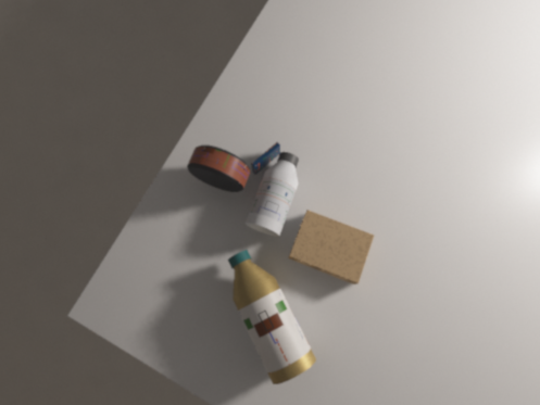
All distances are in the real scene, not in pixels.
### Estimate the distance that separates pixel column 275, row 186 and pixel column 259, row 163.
Around 4.9 centimeters.

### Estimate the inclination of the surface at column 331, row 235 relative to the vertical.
Around 90°.

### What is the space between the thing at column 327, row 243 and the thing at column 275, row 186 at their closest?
Around 2.3 centimeters.

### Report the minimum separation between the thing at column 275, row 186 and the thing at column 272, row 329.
Around 3.4 centimeters.

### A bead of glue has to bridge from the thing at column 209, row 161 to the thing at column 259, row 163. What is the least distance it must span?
Around 0.8 centimeters.

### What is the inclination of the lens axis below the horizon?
Around 75°.

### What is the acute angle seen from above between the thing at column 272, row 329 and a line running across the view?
Around 63°.

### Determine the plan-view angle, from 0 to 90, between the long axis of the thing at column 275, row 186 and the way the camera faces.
Around 21°.

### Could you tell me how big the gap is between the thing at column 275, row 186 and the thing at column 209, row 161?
Around 2.0 centimeters.

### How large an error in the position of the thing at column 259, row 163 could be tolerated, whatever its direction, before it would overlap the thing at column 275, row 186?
Around 0.7 centimeters.

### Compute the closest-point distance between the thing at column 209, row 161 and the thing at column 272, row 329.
Around 8.4 centimeters.

